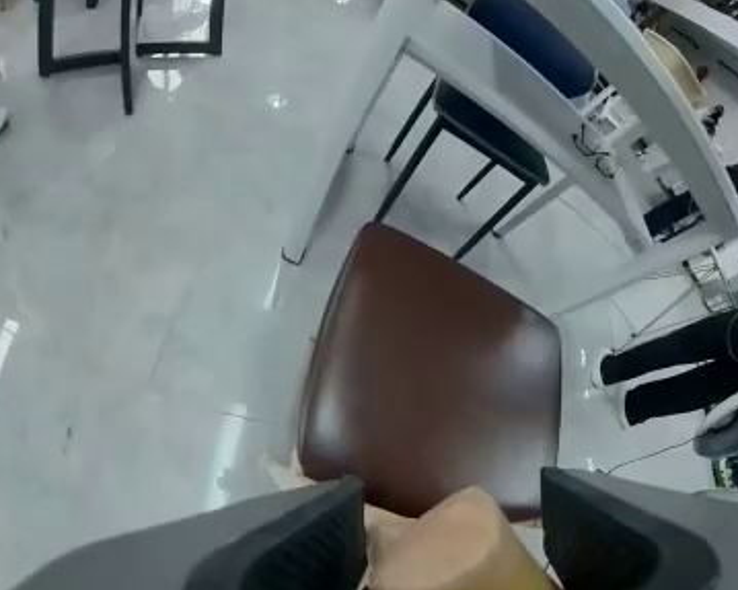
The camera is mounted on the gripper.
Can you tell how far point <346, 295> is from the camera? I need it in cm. 35.0 cm
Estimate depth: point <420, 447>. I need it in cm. 29.7 cm
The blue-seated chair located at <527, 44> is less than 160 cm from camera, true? Yes
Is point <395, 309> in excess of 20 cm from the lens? Yes
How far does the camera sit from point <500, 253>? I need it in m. 1.158 m
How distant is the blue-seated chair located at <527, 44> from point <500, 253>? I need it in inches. 29.3 in
